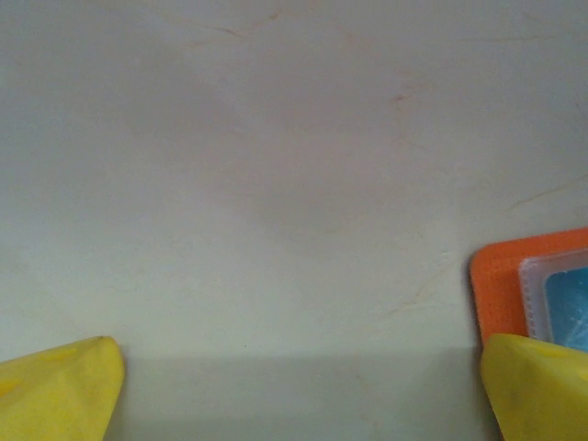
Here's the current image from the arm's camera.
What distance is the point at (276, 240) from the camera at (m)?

0.100 meters.

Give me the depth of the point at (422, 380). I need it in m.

0.100 meters.

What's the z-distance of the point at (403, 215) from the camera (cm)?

10.2 centimeters.

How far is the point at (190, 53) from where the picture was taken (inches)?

4.0 inches.

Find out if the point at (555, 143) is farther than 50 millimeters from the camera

Yes.

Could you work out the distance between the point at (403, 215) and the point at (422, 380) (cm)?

4.7 centimeters.

